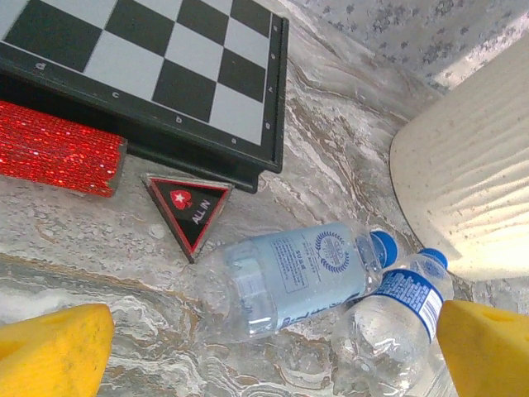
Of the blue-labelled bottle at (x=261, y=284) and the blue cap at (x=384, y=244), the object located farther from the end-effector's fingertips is the blue cap.
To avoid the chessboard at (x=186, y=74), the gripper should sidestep right.
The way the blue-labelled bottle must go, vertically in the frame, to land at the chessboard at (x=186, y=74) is up.
